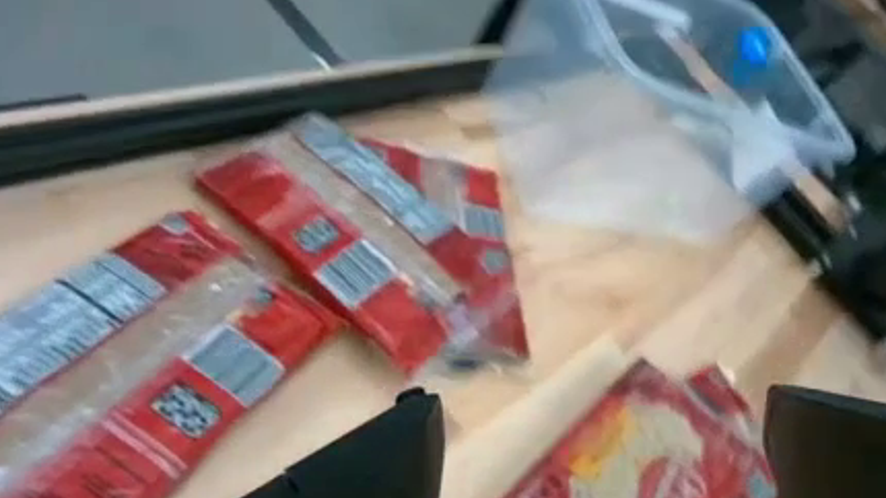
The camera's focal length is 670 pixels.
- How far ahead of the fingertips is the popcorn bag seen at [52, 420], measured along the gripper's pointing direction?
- 0.136m
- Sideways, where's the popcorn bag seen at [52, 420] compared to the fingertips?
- left 0.207m
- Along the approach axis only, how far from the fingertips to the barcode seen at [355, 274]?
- 0.261m
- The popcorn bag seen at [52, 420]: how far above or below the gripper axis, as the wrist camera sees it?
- down 0.079m
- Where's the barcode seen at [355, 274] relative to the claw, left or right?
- left
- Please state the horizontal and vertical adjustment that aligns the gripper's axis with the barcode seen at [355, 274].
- left 0.116m and down 0.057m
